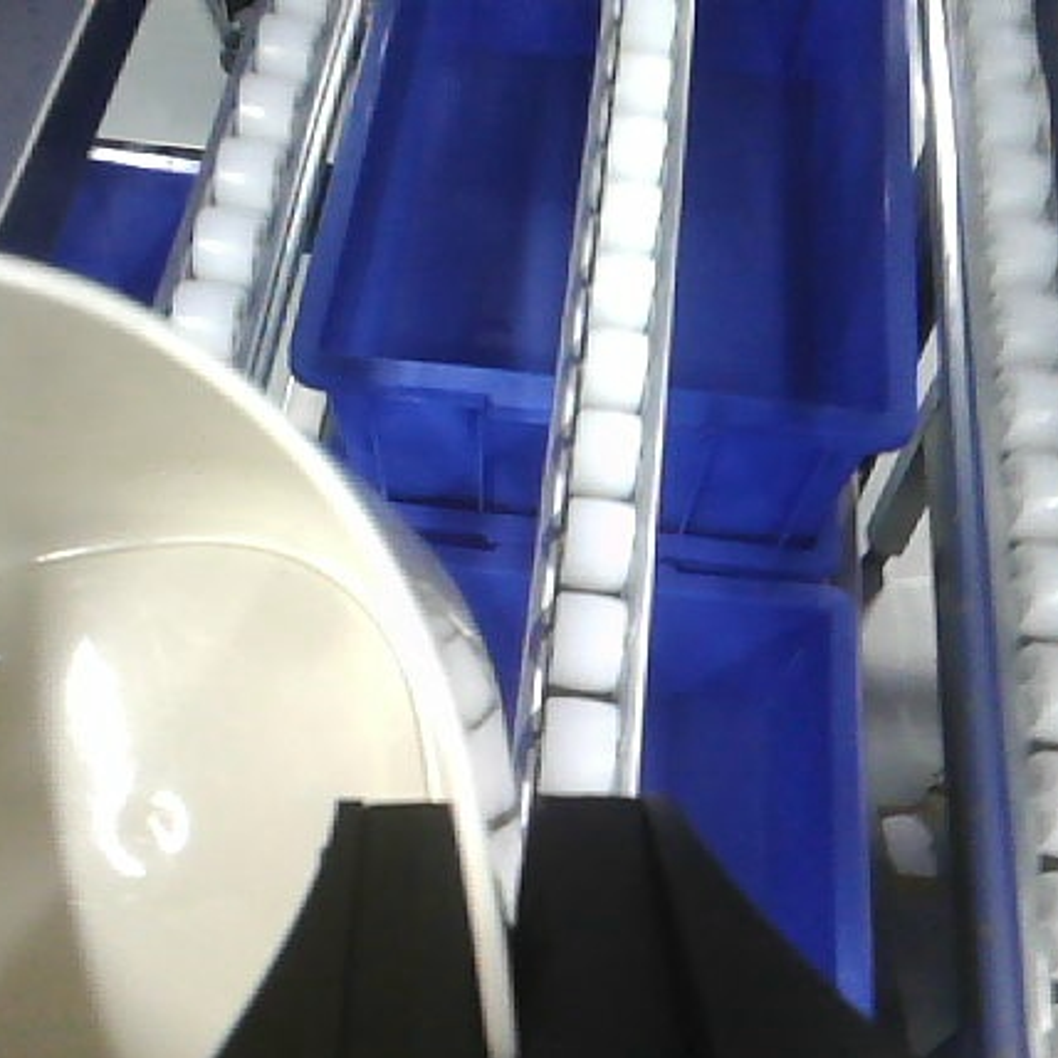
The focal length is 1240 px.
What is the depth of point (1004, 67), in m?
0.503
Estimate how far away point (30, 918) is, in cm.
17.5
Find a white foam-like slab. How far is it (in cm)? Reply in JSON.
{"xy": [582, 730], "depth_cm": 36.6}
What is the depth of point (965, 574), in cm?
41.7
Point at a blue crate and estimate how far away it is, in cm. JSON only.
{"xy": [438, 273], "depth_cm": 83.2}
